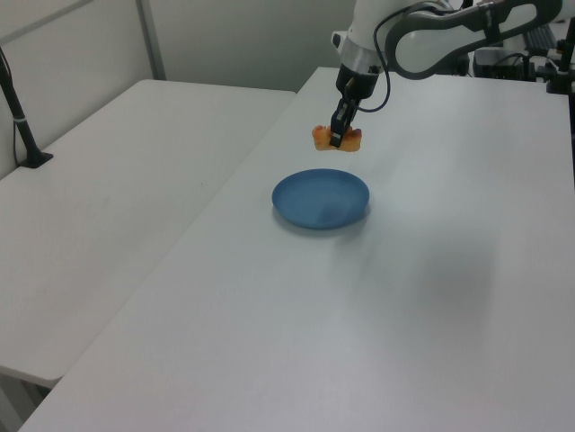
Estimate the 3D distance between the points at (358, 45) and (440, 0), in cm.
15.5
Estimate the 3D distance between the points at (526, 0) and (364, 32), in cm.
26.8
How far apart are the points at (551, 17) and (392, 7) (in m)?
0.247
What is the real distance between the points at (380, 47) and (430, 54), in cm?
13.6
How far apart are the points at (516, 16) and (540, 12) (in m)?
0.033
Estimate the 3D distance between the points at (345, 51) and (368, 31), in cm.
6.4
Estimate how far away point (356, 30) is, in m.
0.968
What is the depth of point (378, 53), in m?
0.975
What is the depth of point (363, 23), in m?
0.948
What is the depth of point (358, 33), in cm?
96.7
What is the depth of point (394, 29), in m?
0.872
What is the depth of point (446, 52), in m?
0.853
